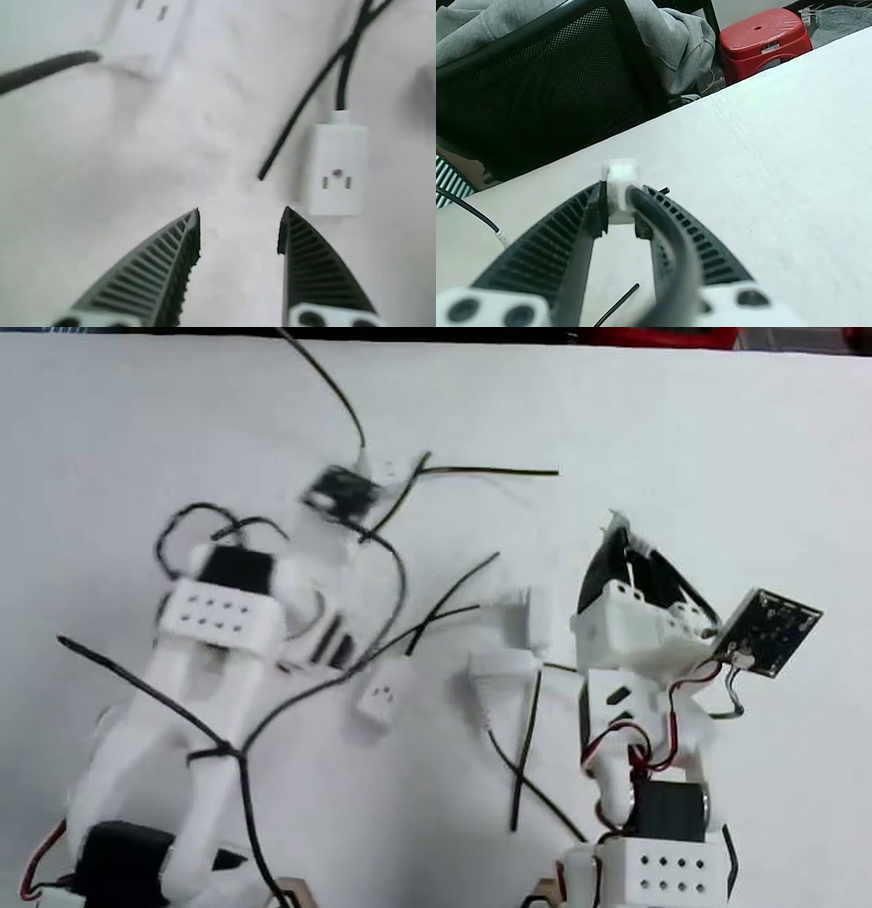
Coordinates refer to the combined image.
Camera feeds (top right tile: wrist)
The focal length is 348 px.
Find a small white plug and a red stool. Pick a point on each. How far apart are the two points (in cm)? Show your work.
Small white plug: pixel (619, 189), depth ≈ 13.1 cm
Red stool: pixel (764, 35), depth ≈ 89.3 cm
Difference across the image ≈ 45.2 cm
Depth difference = 89.3 - 13.1 = 76.2 cm
Total distance = √(difference across the image² + depth difference²) = √(45.2² + 76.2²) = 88.6 cm
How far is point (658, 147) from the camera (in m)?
0.43
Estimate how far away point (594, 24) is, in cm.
51.2
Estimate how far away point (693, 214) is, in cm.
33.0
